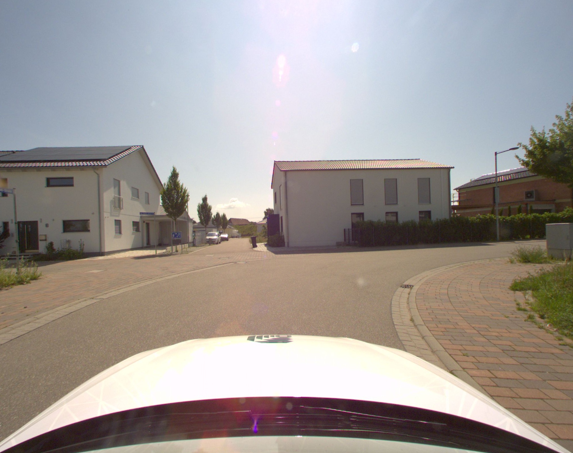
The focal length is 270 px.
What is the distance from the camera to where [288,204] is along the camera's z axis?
2162 cm

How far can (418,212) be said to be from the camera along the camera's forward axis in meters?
23.1

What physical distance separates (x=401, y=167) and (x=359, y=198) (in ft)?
13.6

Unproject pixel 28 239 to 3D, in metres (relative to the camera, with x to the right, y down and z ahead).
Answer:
(-17.71, 0.88, 17.22)

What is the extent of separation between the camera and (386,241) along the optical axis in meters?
19.9

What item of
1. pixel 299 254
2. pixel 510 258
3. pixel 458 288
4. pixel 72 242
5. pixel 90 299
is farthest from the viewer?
pixel 72 242

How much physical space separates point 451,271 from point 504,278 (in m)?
1.74

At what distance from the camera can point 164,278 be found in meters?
8.69

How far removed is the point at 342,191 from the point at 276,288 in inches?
642

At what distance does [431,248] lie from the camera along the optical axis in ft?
57.8

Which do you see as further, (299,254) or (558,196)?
(558,196)

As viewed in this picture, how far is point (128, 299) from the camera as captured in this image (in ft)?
19.3

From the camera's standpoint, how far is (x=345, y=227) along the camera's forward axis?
22.3 meters

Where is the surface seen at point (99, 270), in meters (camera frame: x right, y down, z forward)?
(-7.65, 1.77, 10.47)

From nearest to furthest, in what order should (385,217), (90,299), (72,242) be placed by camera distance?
(90,299)
(72,242)
(385,217)

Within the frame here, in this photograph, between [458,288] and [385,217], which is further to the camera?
[385,217]

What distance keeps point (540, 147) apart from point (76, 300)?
17.3 meters

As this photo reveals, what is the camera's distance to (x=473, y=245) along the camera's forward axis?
18391mm

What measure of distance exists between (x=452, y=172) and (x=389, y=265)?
1646 cm

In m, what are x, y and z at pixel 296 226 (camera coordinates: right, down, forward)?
(0.67, 0.03, 21.67)

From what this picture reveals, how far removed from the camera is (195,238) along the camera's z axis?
32.9m

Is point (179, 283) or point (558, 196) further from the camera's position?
point (558, 196)

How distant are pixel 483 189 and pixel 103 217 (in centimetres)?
4153
